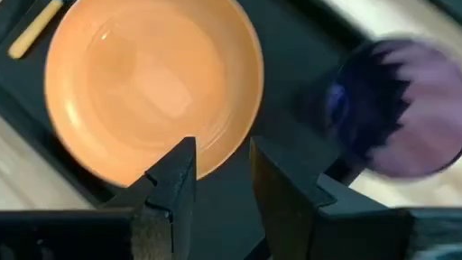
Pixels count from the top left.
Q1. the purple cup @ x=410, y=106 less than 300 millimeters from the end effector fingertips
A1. yep

